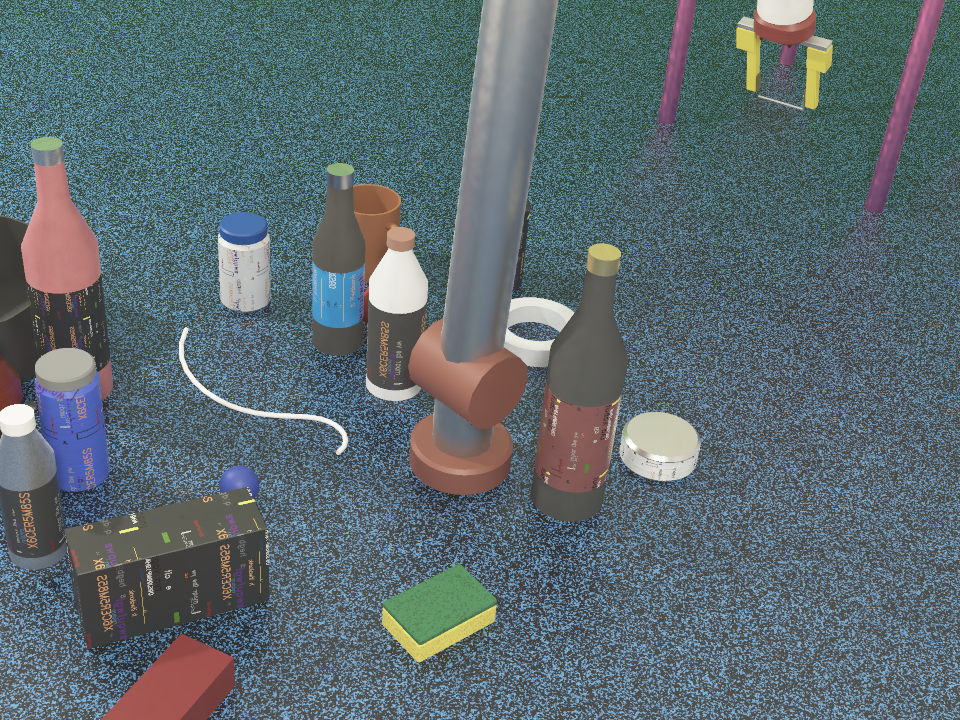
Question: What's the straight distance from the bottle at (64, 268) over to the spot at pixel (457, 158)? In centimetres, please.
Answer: roughly 79 centimeters

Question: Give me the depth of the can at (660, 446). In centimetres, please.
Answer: 140 centimeters from the camera.

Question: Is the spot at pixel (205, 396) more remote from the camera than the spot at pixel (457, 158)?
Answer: No.

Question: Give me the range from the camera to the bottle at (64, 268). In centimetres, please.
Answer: Somewhere near 133 centimeters.

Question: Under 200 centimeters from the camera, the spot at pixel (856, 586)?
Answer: Yes.

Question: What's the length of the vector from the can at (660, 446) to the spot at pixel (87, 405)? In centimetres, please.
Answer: 59 centimeters or so.

